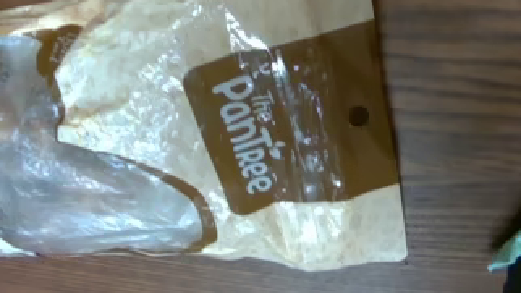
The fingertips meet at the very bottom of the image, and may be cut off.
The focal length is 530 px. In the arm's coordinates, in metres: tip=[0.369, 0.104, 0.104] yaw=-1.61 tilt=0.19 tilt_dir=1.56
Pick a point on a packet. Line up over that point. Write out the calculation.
Packet: pixel (146, 115)
Spot straight below the gripper: (307, 80)
Error right in the image ≈ -0.053 m
Error up in the image ≈ -0.012 m
Image right, in the arm's axes = (cos(yaw), sin(yaw)) = (cos(-1.61), sin(-1.61)) = (-0.039, -0.999)
Image up, in the arm's axes = (-sin(yaw), cos(yaw)) = (0.999, -0.039)
Move = error right * image right + error up * image up = -0.053 * (-0.039, -0.999) + (-0.012) * (0.999, -0.039) = (-0.010, 0.053) m
Goal = tip + move = (0.369, 0.104) + (-0.010, 0.053) = (0.359, 0.157) m
Distance to move = sqrt((-0.010)^2 + 0.053^2) = 0.054 m
Already lined up (within 0.02 m)? 0.054 >= 0.02, so no
